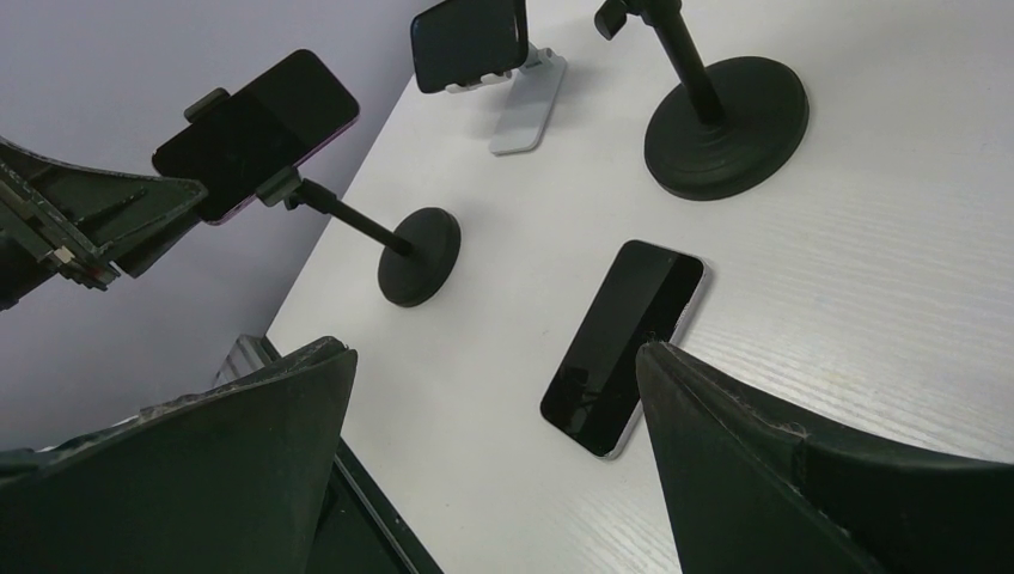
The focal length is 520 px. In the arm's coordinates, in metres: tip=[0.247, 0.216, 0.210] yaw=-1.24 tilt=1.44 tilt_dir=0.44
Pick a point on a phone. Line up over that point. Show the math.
Phone: pixel (646, 301)
Where the gripper would land: (732, 462)
Error right in the picture ≈ -0.031 m
Error up in the picture ≈ 0.107 m
Picture right, in the arm's axes = (cos(yaw), sin(yaw)) = (cos(-1.24), sin(-1.24)) = (0.325, -0.946)
Picture up, in the arm's axes = (-sin(yaw), cos(yaw)) = (0.946, 0.325)
Move = error right * picture right + error up * picture up = -0.031 * (0.325, -0.946) + 0.107 * (0.946, 0.325) = (0.091, 0.064) m
Target = tip + move = (0.247, 0.216) + (0.091, 0.064) = (0.338, 0.280) m
Distance to move = sqrt(0.091^2 + 0.064^2) = 0.111 m
Lined up before the move (within 0.02 m)? 0.111 >= 0.02, so no
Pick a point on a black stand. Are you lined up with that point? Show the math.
Black stand: pixel (727, 128)
Where the gripper would land: (732, 462)
Error right in the picture ≈ 0.050 m
Error up in the picture ≈ 0.210 m
Picture right, in the arm's axes = (cos(yaw), sin(yaw)) = (cos(-1.24), sin(-1.24)) = (0.325, -0.946)
Picture up, in the arm's axes = (-sin(yaw), cos(yaw)) = (0.946, 0.325)
Move = error right * picture right + error up * picture up = 0.050 * (0.325, -0.946) + 0.210 * (0.946, 0.325) = (0.215, 0.021) m
Target = tip + move = (0.247, 0.216) + (0.215, 0.021) = (0.462, 0.237) m
Distance to move = sqrt(0.215^2 + 0.021^2) = 0.216 m
Lined up (within 0.02 m)? 0.216 >= 0.02, so no
